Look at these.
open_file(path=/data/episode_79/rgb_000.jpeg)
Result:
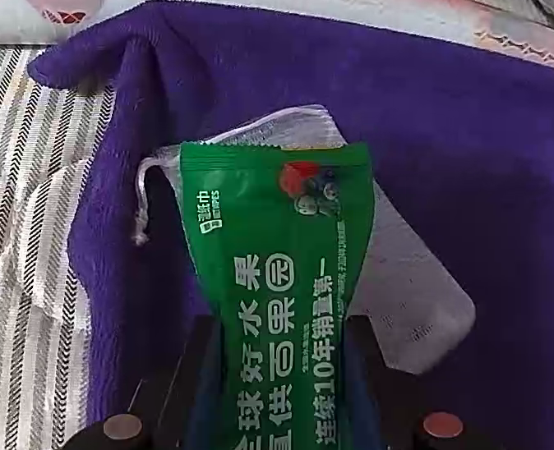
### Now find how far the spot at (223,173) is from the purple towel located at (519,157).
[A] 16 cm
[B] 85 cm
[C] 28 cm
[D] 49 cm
A

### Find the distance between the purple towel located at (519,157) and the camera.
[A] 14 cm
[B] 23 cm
B

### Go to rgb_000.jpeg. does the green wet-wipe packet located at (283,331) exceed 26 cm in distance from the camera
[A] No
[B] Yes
A

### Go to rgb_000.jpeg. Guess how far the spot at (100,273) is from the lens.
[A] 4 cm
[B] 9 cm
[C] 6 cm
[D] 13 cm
D

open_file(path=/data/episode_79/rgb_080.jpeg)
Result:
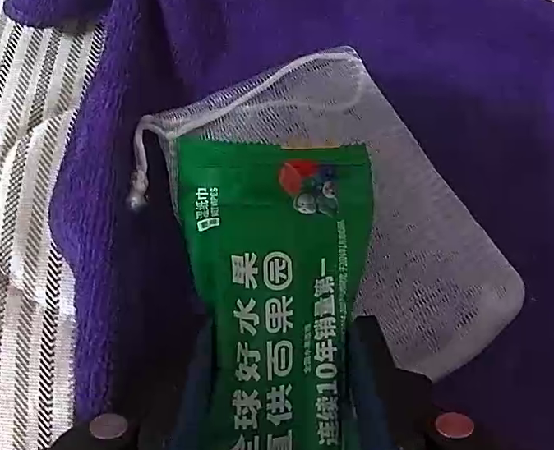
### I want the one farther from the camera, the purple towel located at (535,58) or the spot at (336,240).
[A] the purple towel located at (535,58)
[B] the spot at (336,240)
A

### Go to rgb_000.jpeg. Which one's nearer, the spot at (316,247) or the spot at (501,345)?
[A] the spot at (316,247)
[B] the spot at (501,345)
A

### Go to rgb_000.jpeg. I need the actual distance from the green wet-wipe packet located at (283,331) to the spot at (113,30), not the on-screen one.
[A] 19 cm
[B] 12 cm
B

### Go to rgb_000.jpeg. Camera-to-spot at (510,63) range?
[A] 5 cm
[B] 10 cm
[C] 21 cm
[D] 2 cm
C

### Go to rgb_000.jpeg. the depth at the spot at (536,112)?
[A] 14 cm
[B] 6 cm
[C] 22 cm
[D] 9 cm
C

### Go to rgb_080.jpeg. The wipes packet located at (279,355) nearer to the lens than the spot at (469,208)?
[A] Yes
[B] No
A

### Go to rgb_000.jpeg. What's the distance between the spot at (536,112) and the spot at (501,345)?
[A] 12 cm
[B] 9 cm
A

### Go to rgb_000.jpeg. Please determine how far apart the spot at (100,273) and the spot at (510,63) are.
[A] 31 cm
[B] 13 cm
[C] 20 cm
C

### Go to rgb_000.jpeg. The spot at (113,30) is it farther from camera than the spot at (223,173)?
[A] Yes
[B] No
A

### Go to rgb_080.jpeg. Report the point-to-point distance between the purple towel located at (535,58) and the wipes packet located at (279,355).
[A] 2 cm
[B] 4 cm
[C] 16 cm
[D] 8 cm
C

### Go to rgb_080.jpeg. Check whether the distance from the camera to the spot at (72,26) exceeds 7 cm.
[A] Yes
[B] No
A

